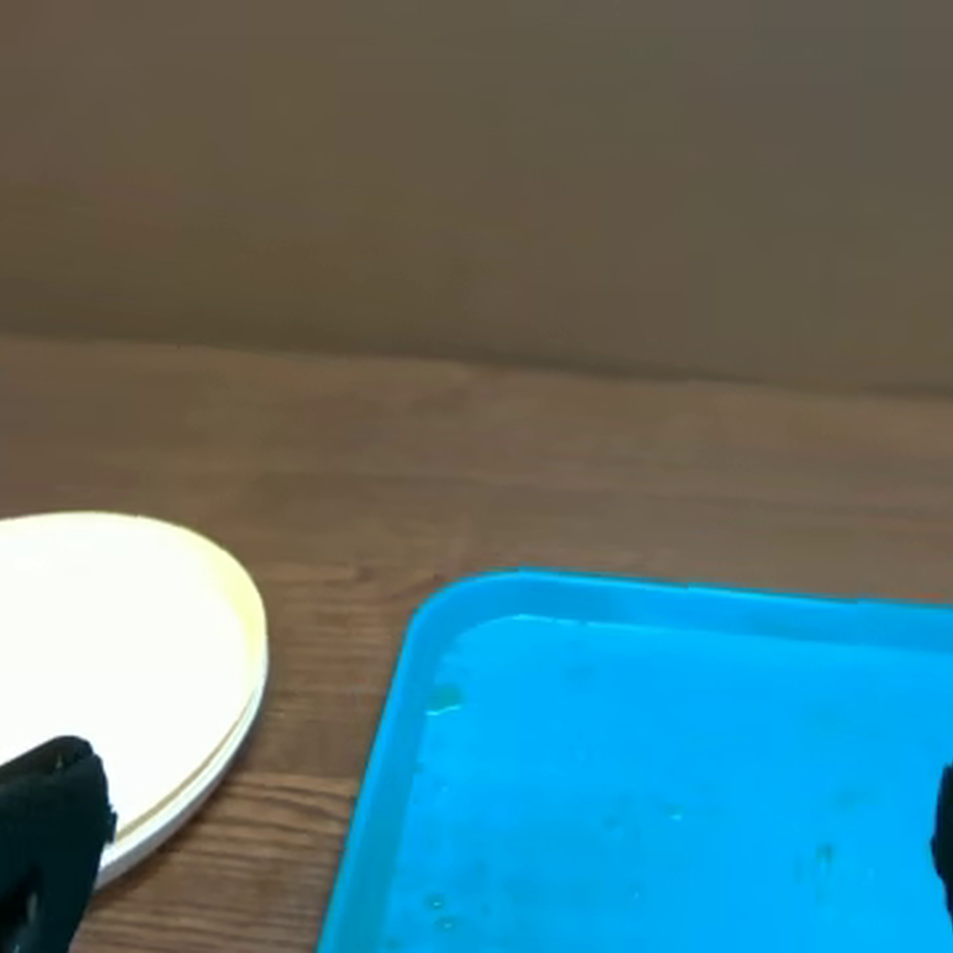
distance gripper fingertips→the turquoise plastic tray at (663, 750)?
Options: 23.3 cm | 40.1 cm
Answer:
23.3 cm
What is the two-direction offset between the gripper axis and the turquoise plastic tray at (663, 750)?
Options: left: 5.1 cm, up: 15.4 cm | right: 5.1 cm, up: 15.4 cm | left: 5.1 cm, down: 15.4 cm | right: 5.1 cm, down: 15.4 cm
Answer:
right: 5.1 cm, down: 15.4 cm
